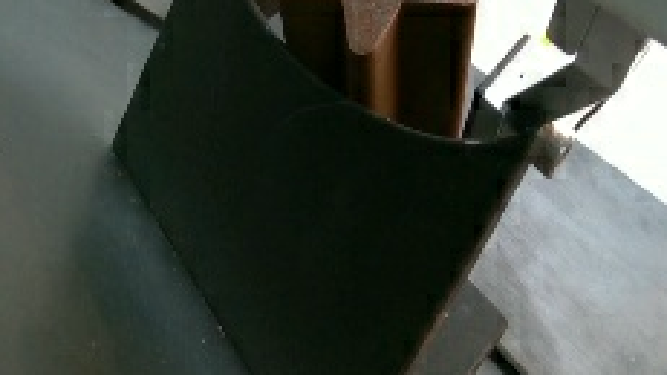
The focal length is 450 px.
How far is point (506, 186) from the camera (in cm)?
9.1
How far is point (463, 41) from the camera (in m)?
0.12
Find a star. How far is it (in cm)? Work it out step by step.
Pixel: (405, 21)
Edge pixels: (282, 7), (471, 29)
Apparent size = sqrt((471 - 282)**2 + (29 - 7)**2) = 190 px
Physical size ~ 5.2 cm
Depth = focal length * physical size / apparent size = 450 * 5.2 / 190 = 12.3 cm
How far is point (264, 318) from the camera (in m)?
0.12
